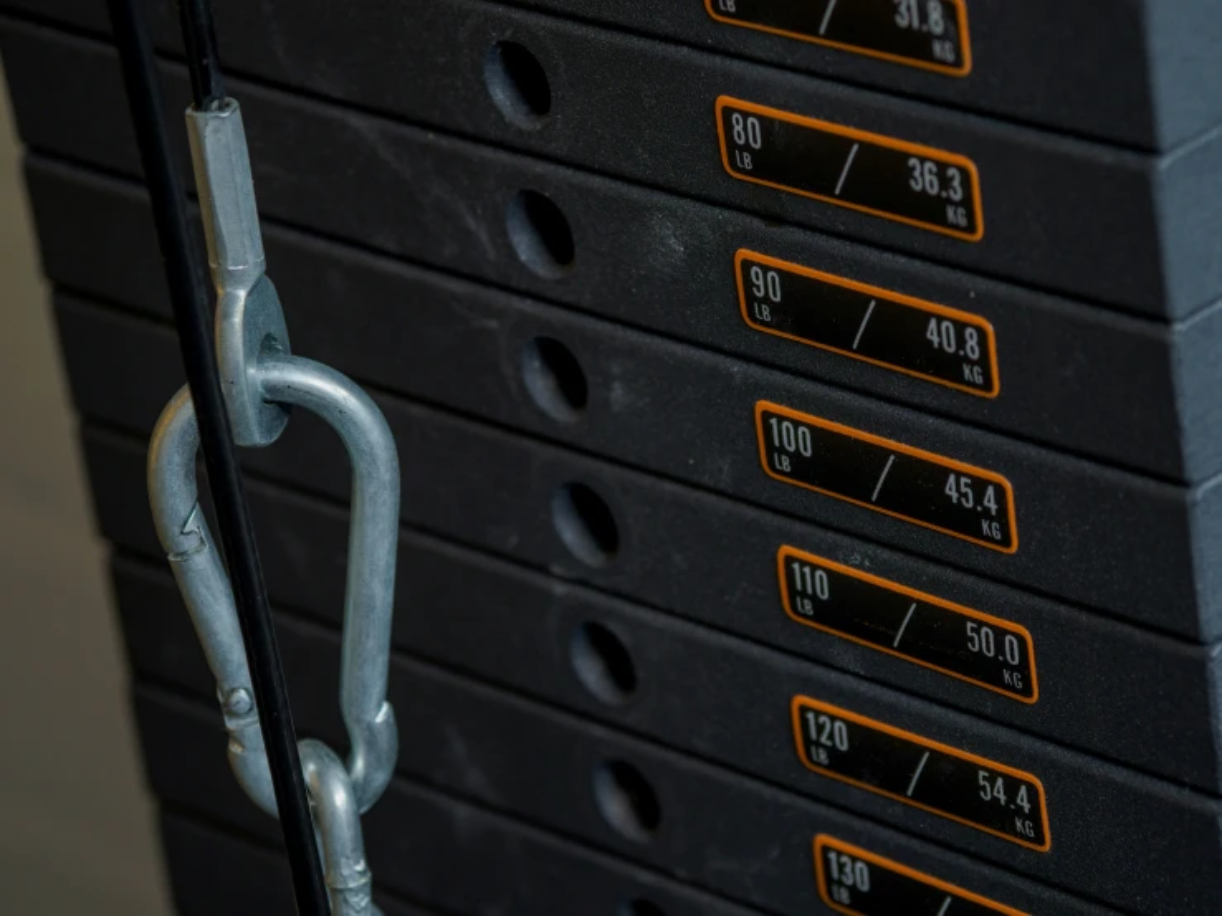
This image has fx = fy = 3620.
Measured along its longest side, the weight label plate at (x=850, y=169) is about 4.5 centimetres.
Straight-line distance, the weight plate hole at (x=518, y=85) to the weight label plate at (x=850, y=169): 8.0 centimetres.
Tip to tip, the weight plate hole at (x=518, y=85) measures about 1.7 centimetres.
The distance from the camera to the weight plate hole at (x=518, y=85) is 65.8 centimetres.
